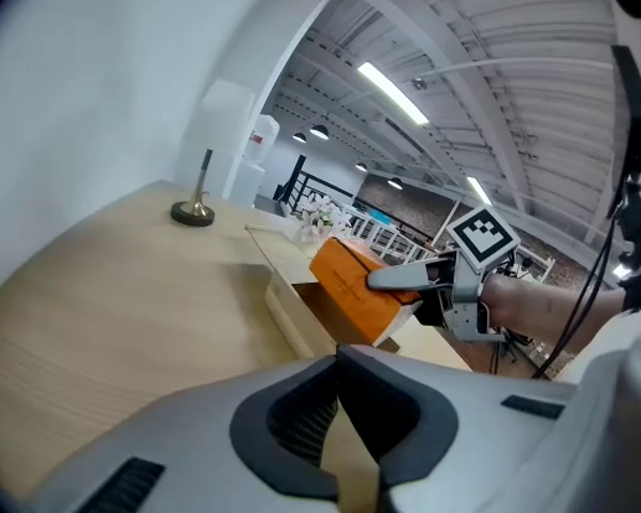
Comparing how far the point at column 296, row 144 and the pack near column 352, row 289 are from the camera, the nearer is the pack near column 352, row 289.
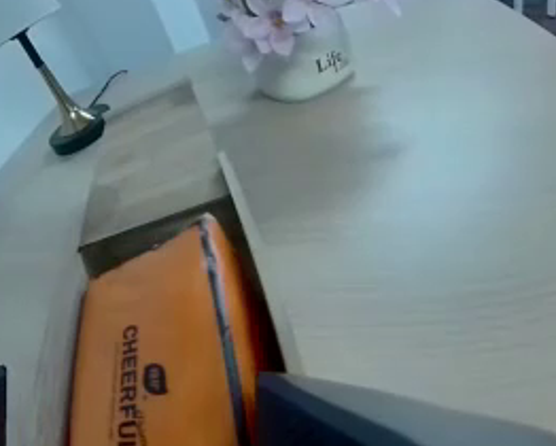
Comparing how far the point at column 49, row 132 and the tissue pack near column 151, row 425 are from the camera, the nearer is the tissue pack near column 151, row 425.
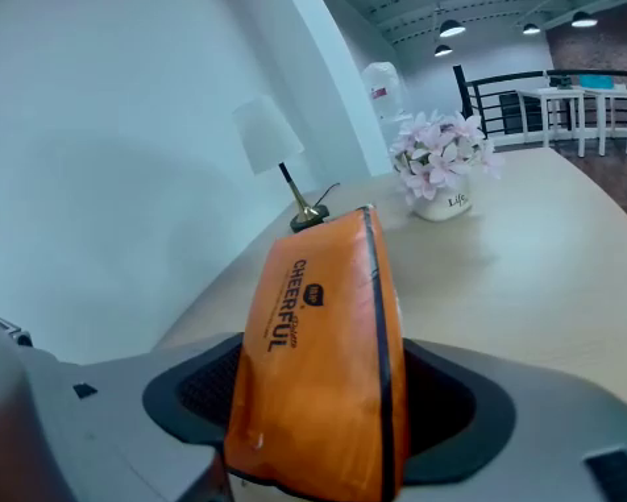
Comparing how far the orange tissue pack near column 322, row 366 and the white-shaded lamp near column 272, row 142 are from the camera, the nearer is the orange tissue pack.
